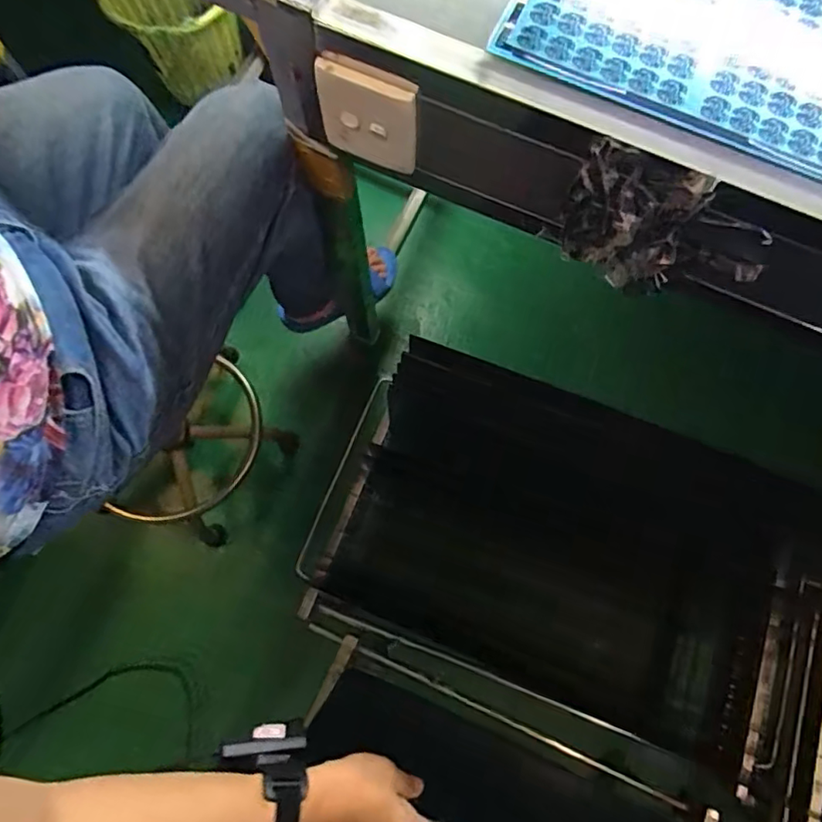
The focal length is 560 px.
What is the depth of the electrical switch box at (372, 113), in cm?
47.1
